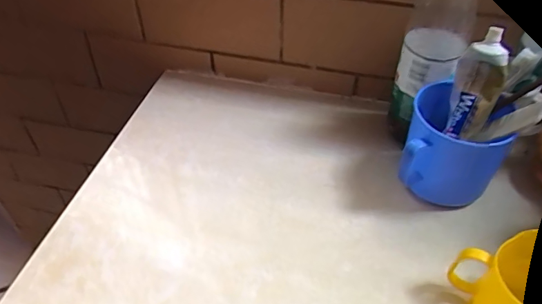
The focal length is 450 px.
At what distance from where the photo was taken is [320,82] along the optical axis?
59.2 centimetres

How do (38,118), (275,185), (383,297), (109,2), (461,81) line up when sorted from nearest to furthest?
(383,297)
(461,81)
(275,185)
(109,2)
(38,118)

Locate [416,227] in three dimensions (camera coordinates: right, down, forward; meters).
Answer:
(0.147, 0.077, 0.455)

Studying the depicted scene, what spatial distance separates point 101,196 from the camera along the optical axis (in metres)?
0.494

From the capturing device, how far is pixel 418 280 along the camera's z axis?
16.35 inches

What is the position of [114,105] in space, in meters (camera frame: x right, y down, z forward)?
(-0.253, -0.075, 0.722)

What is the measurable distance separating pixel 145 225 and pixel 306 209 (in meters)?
0.167

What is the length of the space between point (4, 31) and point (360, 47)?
1.721ft

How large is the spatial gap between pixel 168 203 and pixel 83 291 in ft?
0.385

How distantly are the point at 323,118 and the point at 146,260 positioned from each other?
27.4cm

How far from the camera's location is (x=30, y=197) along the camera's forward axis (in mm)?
998

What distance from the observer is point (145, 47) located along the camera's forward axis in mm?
622

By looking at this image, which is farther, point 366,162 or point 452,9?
point 366,162

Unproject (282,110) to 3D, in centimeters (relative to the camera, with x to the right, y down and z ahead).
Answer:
(1.5, -5.4, 58.3)

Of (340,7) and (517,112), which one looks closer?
(517,112)

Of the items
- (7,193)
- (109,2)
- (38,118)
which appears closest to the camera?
(109,2)

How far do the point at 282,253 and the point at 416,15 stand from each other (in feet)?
0.955

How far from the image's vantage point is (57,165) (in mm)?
893

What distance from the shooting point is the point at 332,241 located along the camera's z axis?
44.2cm

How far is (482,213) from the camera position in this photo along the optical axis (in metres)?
0.467

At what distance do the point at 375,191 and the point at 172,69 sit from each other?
335 millimetres

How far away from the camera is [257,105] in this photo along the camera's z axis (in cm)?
59.3

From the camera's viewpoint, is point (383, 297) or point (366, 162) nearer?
point (383, 297)
